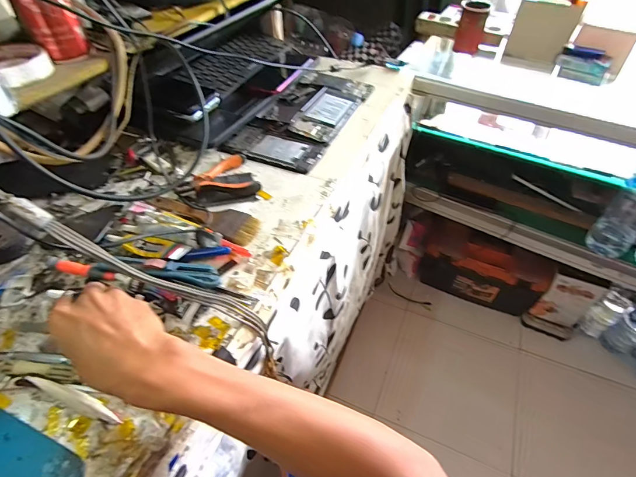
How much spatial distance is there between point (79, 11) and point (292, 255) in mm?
431

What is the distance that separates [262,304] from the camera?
38.6cm

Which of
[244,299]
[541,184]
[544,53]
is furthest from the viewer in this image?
[541,184]

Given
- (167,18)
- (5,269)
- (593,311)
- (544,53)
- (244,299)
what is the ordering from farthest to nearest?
(593,311) → (544,53) → (167,18) → (5,269) → (244,299)

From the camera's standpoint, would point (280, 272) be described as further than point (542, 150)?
No

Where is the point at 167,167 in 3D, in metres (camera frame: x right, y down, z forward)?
(-0.231, -0.110, 0.542)

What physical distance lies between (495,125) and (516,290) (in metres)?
0.63

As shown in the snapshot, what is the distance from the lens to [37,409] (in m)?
0.31

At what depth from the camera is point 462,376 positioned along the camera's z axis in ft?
4.13

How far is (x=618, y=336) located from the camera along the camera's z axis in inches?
47.16

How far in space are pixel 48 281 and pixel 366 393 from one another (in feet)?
3.22

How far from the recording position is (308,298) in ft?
1.80

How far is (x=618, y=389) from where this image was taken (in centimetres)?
117.9

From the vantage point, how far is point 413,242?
1.34m

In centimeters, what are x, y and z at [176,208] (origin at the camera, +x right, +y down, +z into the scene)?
(-18.8, -4.0, 46.9)

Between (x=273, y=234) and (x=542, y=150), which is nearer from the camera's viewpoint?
(x=273, y=234)

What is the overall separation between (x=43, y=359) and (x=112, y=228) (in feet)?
0.58

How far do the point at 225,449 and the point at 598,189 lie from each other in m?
1.22

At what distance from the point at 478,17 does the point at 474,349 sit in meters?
1.06

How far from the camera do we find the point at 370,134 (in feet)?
1.97

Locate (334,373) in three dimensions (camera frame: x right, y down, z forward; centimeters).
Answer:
(4.9, 41.5, 108.4)

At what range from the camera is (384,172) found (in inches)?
29.33

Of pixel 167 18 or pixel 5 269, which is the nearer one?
pixel 5 269
